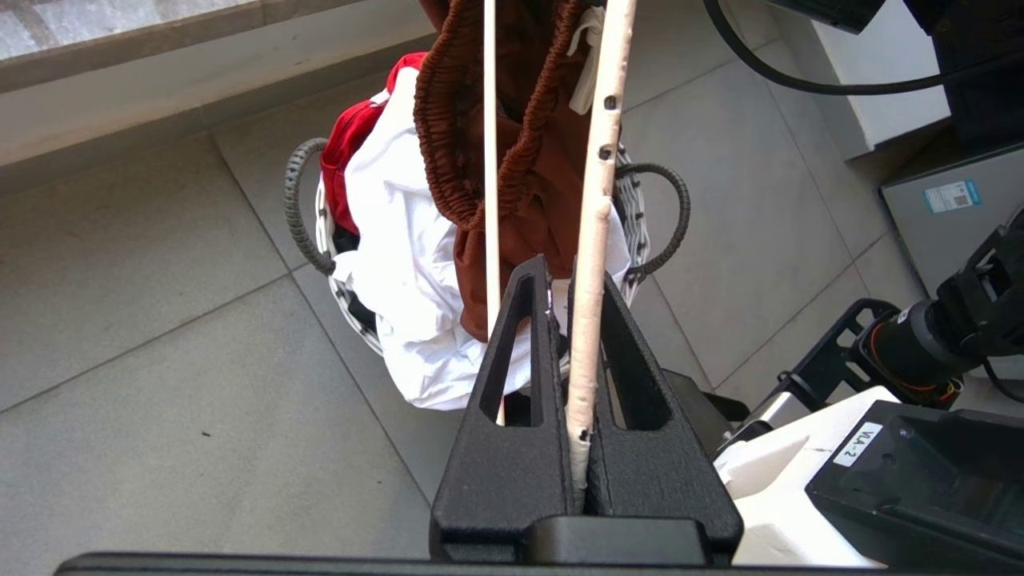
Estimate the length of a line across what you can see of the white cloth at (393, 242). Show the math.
Real span: about 25.6 cm
Opposite edges: (367, 137), (435, 409)
Apparent span = sqrt((435 - 367)^2 + (409 - 137)^2) = 280 px
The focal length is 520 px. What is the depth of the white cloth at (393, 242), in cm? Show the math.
Distance = focal length * real span / apparent span = 520 * 25.6 / 280 = 47.5 cm
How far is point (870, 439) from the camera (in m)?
0.319
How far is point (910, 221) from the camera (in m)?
1.376
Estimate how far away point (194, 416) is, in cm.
71.8
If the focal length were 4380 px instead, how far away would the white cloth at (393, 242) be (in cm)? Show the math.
Distance = focal length * real span / apparent span = 4380 * 25.6 / 280 = 400.5 cm
